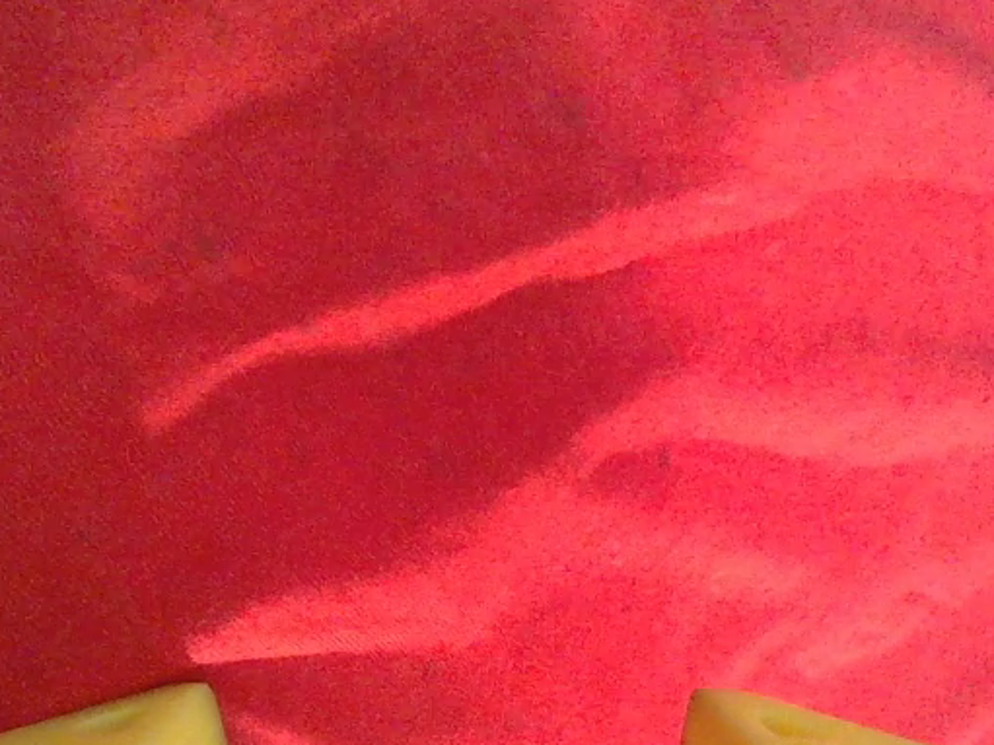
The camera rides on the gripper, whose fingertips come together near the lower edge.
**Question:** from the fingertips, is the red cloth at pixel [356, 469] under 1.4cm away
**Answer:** Nope

